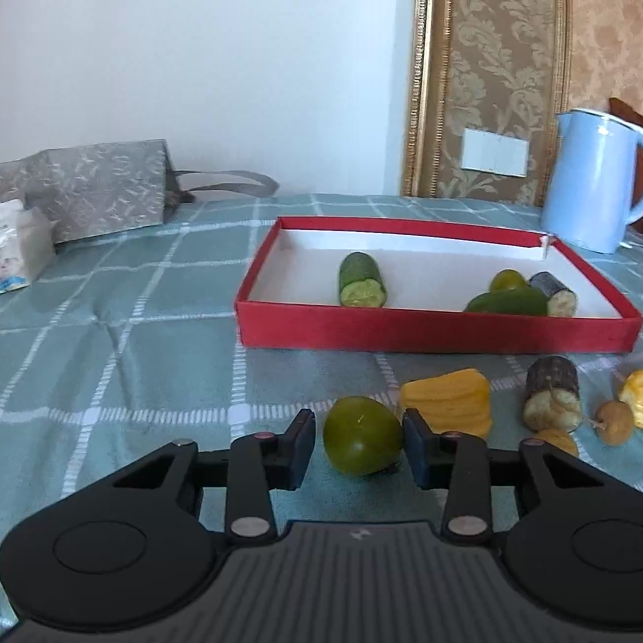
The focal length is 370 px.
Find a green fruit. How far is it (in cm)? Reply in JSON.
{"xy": [362, 434], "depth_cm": 13.6}
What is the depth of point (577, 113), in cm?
44.1
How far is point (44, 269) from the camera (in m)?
0.317
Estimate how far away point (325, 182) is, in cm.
74.7
